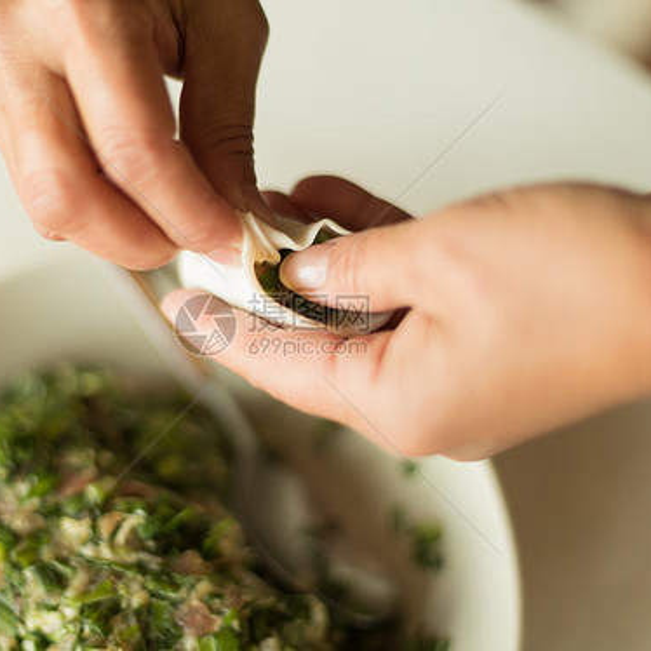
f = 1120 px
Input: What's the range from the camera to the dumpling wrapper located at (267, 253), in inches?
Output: approximately 12.9 in
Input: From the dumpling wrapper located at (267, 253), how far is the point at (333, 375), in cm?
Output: approximately 4.1 cm
